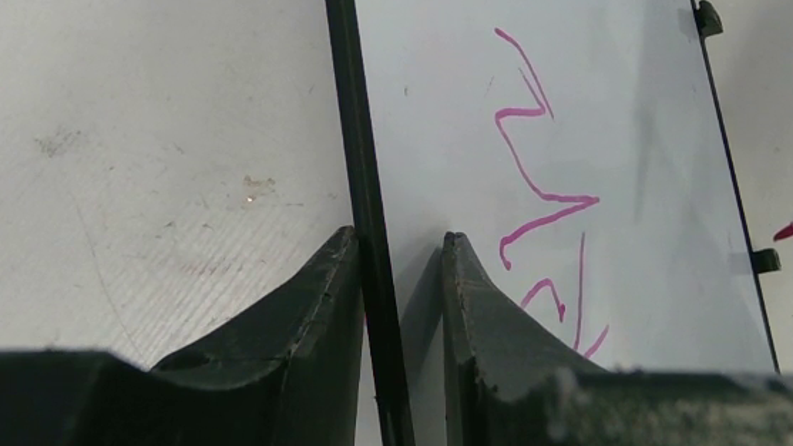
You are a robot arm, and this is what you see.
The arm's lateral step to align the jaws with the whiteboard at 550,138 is 4.6 cm to the right.
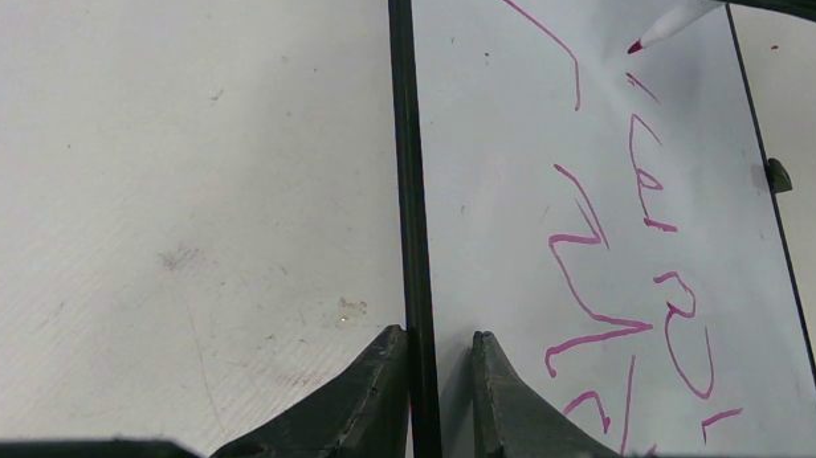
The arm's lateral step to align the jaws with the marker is 8.8 cm to the right.
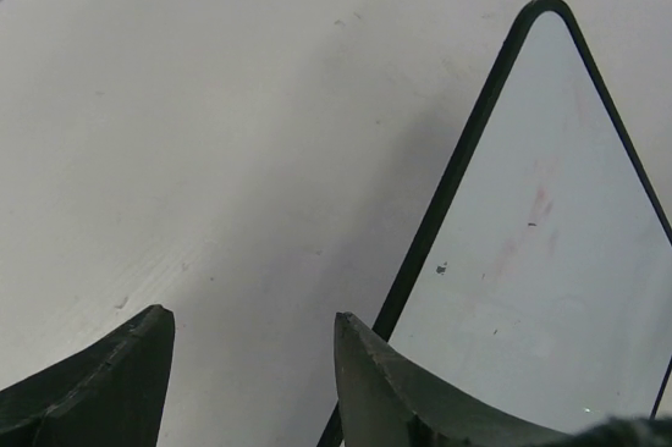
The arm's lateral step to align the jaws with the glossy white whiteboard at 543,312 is 13.3 cm to the right.
